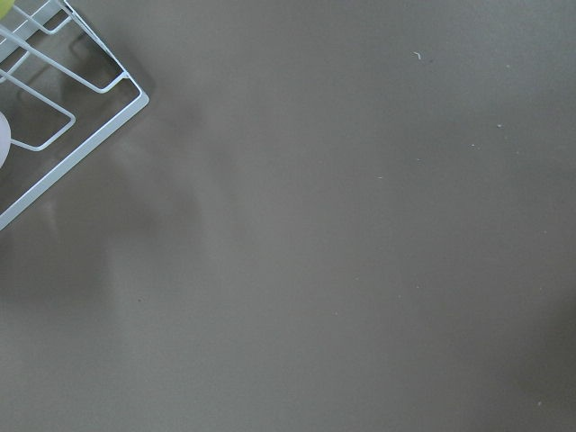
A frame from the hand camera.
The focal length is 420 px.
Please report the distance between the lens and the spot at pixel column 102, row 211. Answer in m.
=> 0.347
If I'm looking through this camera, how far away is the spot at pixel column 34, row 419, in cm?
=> 32.8
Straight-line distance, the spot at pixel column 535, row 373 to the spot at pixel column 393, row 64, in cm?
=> 25.4
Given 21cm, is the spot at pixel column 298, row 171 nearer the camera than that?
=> nope
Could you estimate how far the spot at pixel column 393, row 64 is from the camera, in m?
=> 0.339
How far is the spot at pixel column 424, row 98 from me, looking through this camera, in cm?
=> 33.2
